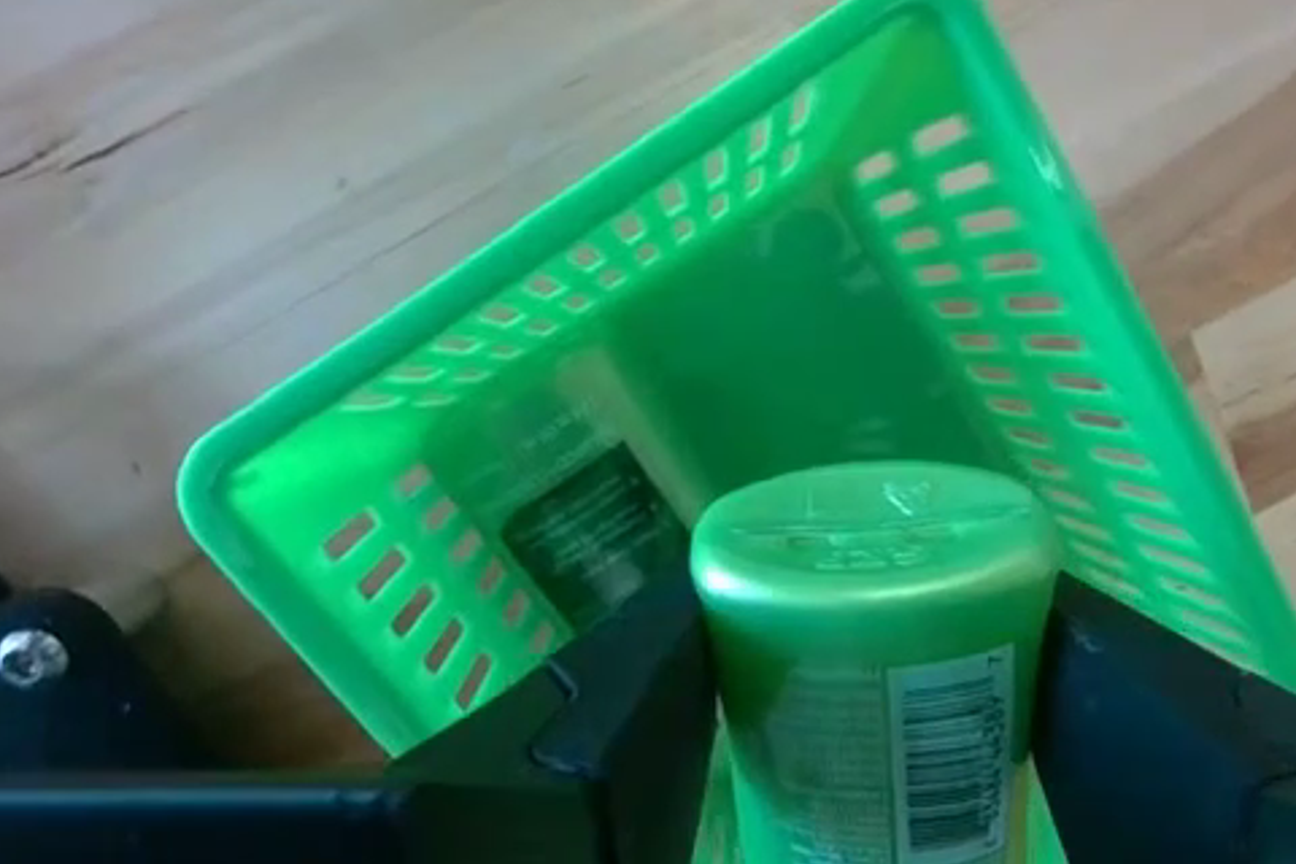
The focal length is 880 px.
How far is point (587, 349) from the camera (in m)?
0.163
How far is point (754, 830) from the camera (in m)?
0.091
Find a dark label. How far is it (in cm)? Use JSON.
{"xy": [584, 514], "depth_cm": 17.0}
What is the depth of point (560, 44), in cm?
15.4
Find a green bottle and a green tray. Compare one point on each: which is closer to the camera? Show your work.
Green bottle: pixel (870, 635), depth ≈ 7.7 cm
Green tray: pixel (716, 368), depth ≈ 16.8 cm
Comparison: 7.7 < 16.8
Closer: green bottle
